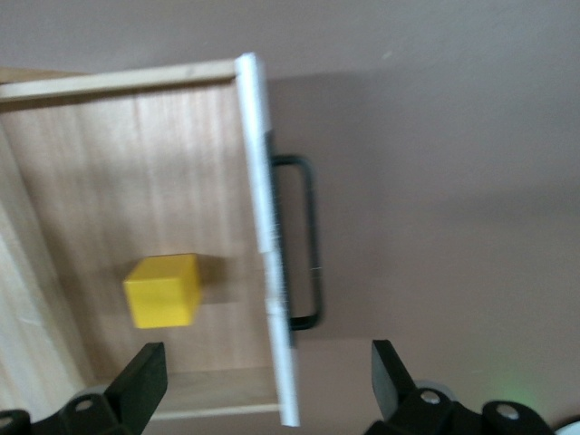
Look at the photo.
1. Sighting down the gripper, is the yellow block within 4 cm of that line? Reply YES or NO.
NO
2. distance gripper fingertips→the handle?
17.8 cm
3. Along the approach direction, how far must the gripper still advance to reach the yellow block?
12.4 cm
